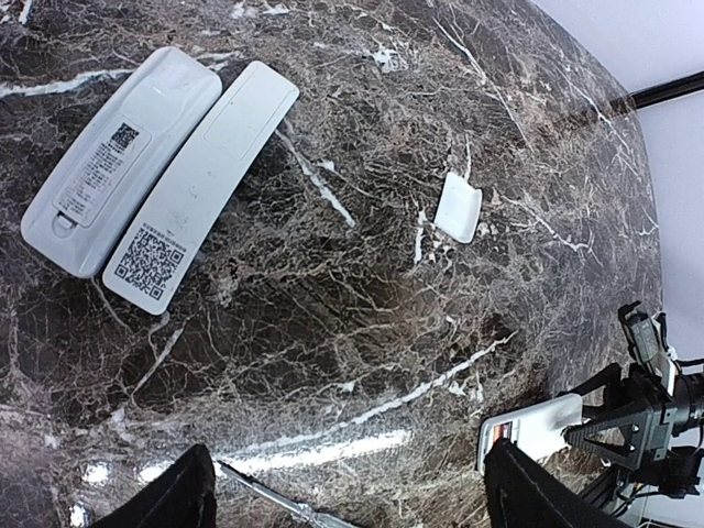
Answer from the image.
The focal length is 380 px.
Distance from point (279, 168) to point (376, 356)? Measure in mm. 132 millimetres
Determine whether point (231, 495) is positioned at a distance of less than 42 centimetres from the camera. yes
